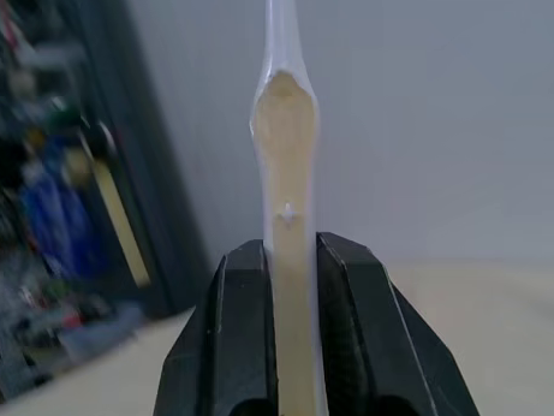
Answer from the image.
what is distance of the toothbrush at x=285, y=123 to the camera -> Depth: 9.9 cm.
From where the camera sits, does the spot at pixel x=409, y=350 lie nearer than the spot at pixel x=291, y=235? -> yes
Does the spot at pixel x=351, y=362 lie beyond 10 cm of the camera? -> no
Which of these is closer to the viewer: the spot at pixel x=180, y=409 or the spot at pixel x=296, y=351? -> I'd say the spot at pixel x=180, y=409.
